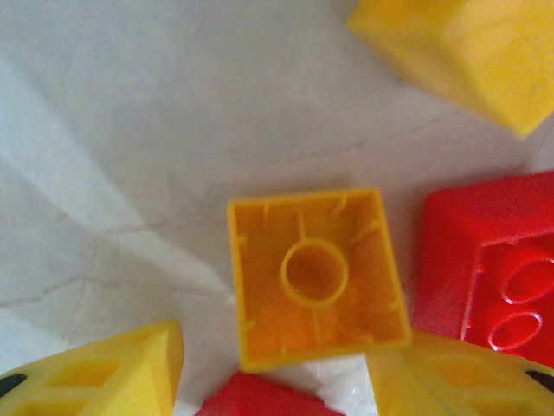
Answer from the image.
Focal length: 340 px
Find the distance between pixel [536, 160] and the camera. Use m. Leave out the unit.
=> 0.081
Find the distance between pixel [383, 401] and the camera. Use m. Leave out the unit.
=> 0.081
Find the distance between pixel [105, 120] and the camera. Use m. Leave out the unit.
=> 0.065
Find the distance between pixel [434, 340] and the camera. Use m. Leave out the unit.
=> 0.075
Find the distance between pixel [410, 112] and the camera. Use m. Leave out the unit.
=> 0.072
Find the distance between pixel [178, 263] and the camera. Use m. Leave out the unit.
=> 0.084
